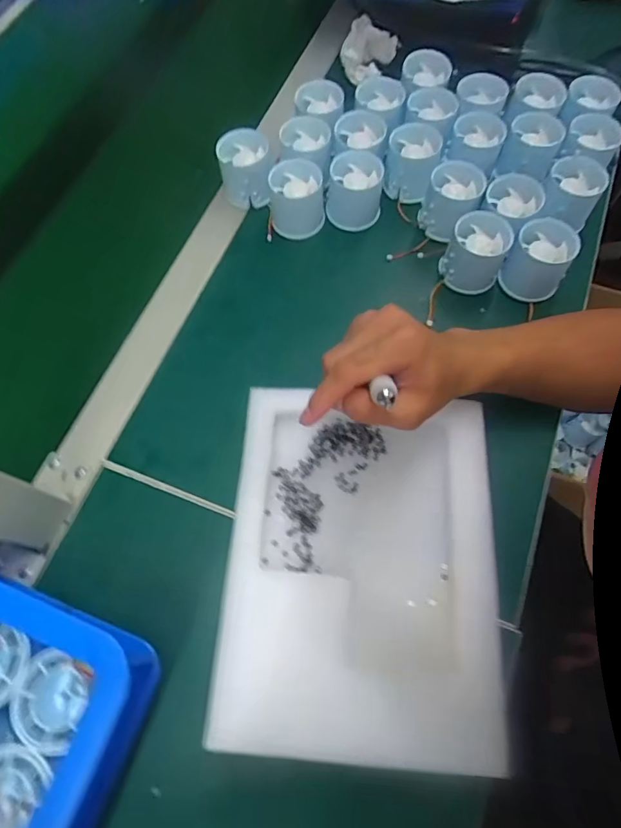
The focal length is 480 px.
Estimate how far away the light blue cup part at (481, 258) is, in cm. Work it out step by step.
Edge pixels: (493, 213), (457, 293)
Physical span ≈ 8.1 cm
Span in the image = √((493 − 457)² + (293 − 213)²) = 88 px
Distance from the camera = focal length × physical span ÷ span in the image = 480 × 8.1 ÷ 88 = 44.2 cm
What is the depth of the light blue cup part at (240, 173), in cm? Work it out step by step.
Edge pixels: (238, 128), (255, 208)
Physical span ≈ 8.4 cm
Span in the image = √((255 − 238)² + (208 − 128)²) = 82 px
Distance from the camera = focal length × physical span ÷ span in the image = 480 × 8.4 ÷ 82 = 49.2 cm
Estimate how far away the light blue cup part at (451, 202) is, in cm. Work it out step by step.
Edge pixels: (467, 162), (435, 241)
Physical span ≈ 8.4 cm
Span in the image = √((467 − 435)² + (241 − 162)²) = 85 px
Distance from the camera = focal length × physical span ÷ span in the image = 480 × 8.4 ÷ 85 = 47.4 cm
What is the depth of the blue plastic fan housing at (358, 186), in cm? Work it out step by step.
Edge pixels: (354, 150), (354, 232)
Physical span ≈ 8.1 cm
Span in the image = 232 − 150 = 82 px
Distance from the camera = focal length × physical span ÷ span in the image = 480 × 8.1 ÷ 82 = 47.4 cm
